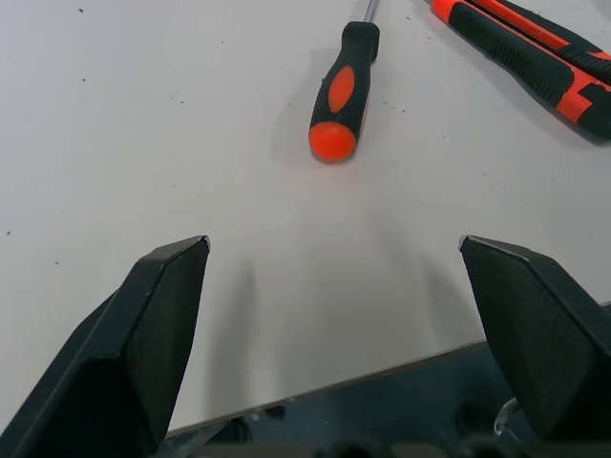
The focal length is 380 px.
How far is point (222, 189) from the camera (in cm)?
17.4
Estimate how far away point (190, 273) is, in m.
0.09
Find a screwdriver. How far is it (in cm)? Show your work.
Pixel: (343, 95)
Endpoints: (326, 75), (369, 85)
Span in the image = √((369 − 326)² + (85 − 75)²) = 44 px
True span ≈ 2.2 cm
Depth = focal length × true span / span in the image = 380 × 2.2 / 44 = 19.0 cm
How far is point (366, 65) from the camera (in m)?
0.19
